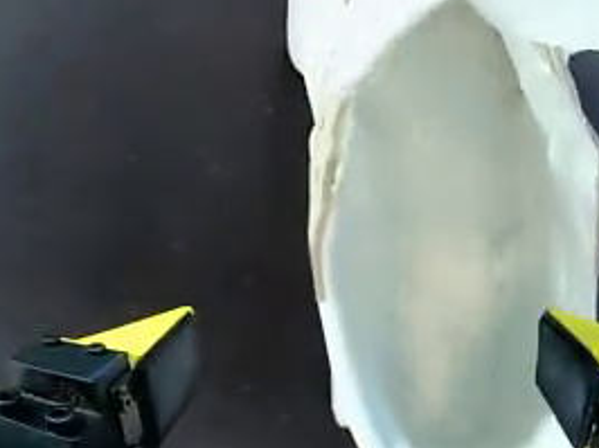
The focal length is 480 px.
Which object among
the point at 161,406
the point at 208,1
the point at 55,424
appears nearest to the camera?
the point at 55,424

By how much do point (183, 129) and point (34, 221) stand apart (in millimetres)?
101

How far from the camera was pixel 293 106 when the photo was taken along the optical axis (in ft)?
0.720

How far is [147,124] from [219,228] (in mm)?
63

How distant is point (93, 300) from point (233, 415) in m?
0.090

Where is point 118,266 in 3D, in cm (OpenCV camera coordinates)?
(-9.2, 2.4, 22.9)

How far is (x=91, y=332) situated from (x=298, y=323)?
0.361ft

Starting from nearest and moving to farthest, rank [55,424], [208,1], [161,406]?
[55,424]
[161,406]
[208,1]

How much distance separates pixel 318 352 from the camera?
0.221 meters

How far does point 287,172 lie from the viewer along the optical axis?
8.67 inches

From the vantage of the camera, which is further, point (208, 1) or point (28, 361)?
point (208, 1)

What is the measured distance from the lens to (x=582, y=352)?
0.262 feet

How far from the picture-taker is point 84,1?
9.03 inches

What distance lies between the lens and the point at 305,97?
21.9 cm

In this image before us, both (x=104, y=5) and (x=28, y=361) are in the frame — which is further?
(x=104, y=5)

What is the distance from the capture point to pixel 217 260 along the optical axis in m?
0.224

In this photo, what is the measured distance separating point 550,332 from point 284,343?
0.145 meters

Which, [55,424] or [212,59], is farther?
[212,59]

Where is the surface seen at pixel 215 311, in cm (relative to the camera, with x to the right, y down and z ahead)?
(-4.1, 4.3, 22.5)

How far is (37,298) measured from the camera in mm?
234

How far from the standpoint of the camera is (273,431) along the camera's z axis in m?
0.224

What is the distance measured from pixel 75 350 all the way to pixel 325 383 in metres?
0.156

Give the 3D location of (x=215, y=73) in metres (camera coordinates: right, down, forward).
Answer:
(-0.043, -0.072, 0.222)
